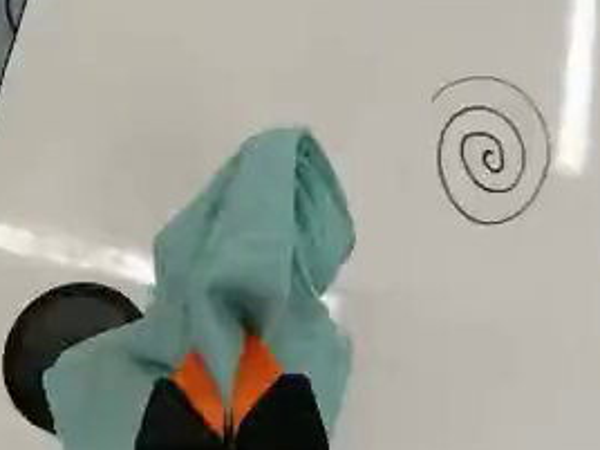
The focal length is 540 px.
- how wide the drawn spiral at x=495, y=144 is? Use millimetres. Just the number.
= 74
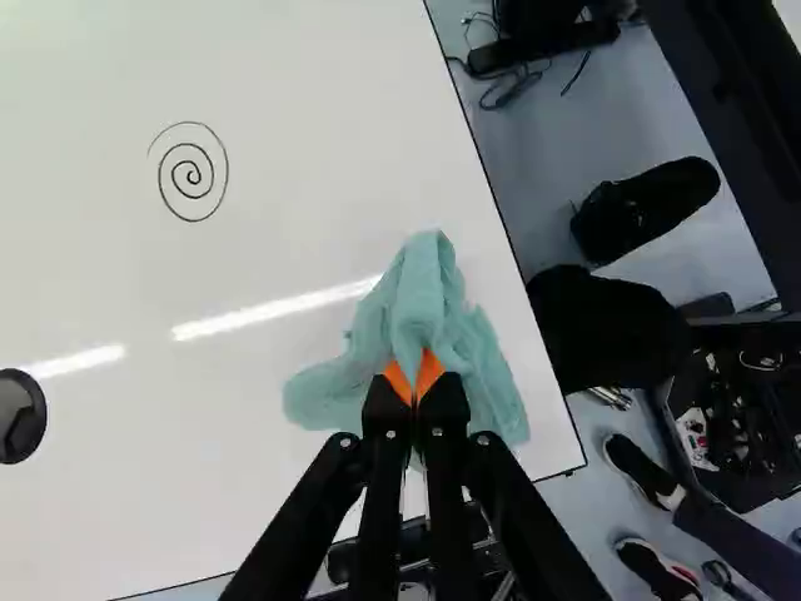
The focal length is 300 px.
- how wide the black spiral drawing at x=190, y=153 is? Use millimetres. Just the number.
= 69
